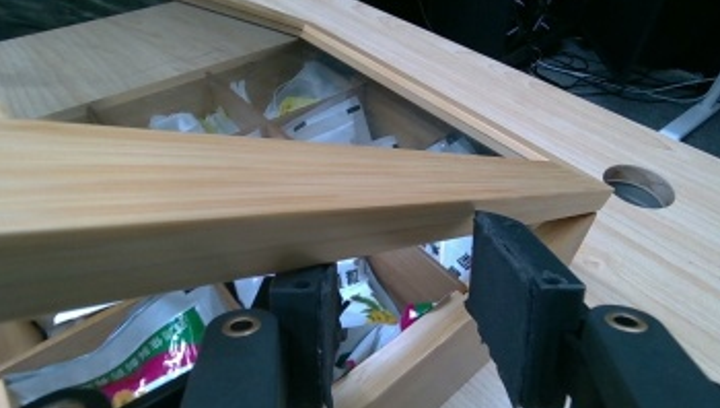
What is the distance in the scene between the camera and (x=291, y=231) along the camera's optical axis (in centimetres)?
7.3

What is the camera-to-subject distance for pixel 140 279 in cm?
6.1

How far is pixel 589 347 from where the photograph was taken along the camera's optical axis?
0.066m

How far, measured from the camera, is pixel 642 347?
0.198ft

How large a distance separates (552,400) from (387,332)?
93 millimetres

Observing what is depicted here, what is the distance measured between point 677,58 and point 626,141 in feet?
5.920

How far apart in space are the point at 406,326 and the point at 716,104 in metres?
1.953

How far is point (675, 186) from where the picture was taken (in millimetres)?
325

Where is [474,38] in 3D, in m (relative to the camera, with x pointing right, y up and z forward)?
(0.410, 0.593, 1.611)

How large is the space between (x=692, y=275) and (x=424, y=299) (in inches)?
7.58

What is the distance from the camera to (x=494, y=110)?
39.7 cm

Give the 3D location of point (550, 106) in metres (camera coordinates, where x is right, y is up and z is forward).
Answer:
(0.173, 0.089, 0.406)

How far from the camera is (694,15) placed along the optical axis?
5.231 ft

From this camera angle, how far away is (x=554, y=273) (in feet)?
0.241

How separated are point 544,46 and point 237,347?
81.37 inches

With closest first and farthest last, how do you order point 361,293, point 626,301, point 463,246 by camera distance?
point 361,293 < point 463,246 < point 626,301

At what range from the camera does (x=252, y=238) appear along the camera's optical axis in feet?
0.225

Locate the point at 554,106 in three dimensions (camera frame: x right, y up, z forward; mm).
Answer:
(177, 89, 406)

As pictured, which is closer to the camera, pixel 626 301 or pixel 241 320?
pixel 241 320

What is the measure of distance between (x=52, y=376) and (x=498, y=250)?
143mm

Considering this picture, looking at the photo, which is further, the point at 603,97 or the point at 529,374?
the point at 603,97

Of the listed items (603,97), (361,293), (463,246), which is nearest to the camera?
(361,293)

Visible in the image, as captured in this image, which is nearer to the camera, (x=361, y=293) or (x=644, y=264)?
(x=361, y=293)
